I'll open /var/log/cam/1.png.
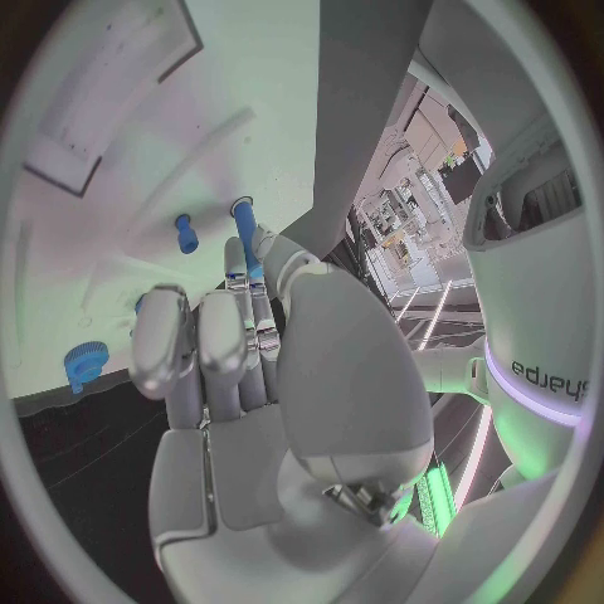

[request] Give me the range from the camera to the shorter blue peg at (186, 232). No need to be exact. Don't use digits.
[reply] ninety-four millimetres
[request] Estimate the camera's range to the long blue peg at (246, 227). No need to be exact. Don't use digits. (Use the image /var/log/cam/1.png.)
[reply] one hundred twenty-two millimetres
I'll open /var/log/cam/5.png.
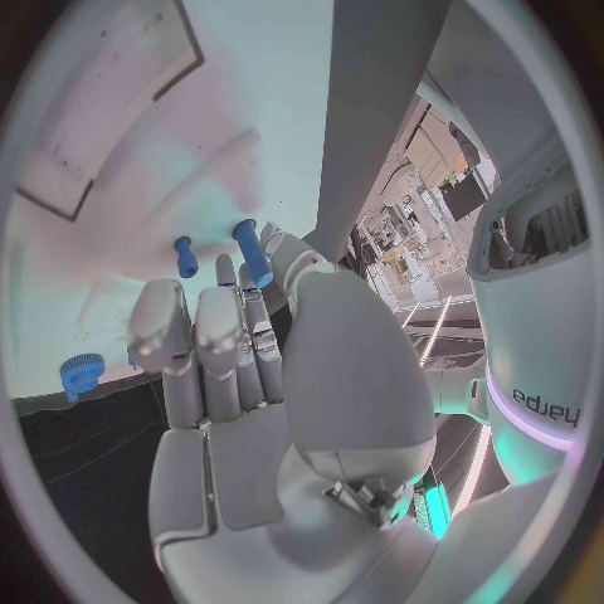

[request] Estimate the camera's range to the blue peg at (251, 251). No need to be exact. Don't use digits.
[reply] one hundred nineteen millimetres
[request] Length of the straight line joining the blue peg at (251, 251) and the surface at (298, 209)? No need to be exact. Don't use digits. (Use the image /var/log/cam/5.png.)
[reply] seventy-nine millimetres
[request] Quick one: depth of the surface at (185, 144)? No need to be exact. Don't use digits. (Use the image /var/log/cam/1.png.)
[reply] sixty-three millimetres
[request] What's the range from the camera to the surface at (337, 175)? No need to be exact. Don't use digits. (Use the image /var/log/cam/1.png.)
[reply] two hundred four millimetres
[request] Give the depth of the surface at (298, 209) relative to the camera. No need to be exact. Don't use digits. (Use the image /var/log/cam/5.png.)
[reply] one hundred seventy millimetres
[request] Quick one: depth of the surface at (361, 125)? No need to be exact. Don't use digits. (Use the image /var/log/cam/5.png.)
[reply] one hundred ten millimetres
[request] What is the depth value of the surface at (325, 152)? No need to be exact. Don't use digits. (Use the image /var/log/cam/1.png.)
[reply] one hundred forty-eight millimetres
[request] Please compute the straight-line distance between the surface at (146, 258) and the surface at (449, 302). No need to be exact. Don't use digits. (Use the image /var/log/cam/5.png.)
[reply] four thousand four hundred sixty-nine millimetres
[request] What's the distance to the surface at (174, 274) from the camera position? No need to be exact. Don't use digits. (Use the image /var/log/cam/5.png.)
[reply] one hundred fifteen millimetres
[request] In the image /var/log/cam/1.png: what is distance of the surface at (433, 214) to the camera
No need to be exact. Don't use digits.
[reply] two thousand eighty-five millimetres
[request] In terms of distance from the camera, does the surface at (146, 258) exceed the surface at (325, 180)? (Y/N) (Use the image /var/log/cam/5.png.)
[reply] N
